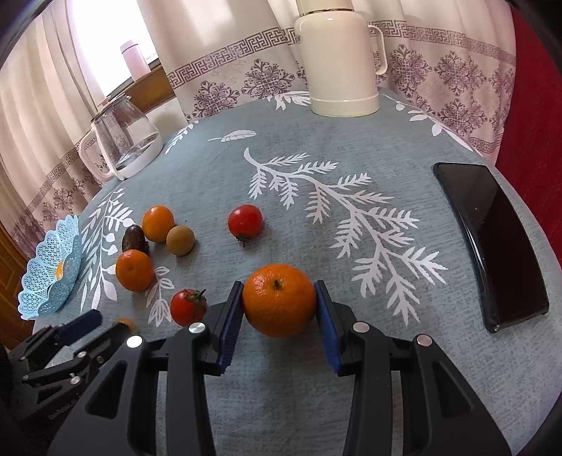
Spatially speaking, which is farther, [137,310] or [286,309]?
[137,310]

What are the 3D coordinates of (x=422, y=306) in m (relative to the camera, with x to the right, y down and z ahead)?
(0.087, 0.046, 0.104)

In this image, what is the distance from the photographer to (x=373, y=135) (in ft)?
0.779

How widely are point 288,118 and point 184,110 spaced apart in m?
0.346

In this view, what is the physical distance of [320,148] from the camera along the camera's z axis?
23.9cm

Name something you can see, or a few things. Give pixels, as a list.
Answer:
- phone (492, 245)

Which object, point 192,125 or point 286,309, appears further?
point 192,125

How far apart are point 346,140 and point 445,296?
0.683 feet

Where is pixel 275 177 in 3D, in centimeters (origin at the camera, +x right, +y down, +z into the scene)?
(-0.3, -5.7, 22.1)

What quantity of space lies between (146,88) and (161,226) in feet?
1.937

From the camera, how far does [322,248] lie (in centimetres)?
15.3

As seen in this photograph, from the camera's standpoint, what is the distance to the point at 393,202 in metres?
0.162

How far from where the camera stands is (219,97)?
503 millimetres

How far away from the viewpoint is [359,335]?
0.228ft

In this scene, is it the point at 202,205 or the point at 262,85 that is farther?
the point at 262,85

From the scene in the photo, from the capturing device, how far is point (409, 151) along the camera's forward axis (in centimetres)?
19.9

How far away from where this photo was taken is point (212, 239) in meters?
0.192

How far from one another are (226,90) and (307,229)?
1.745 feet
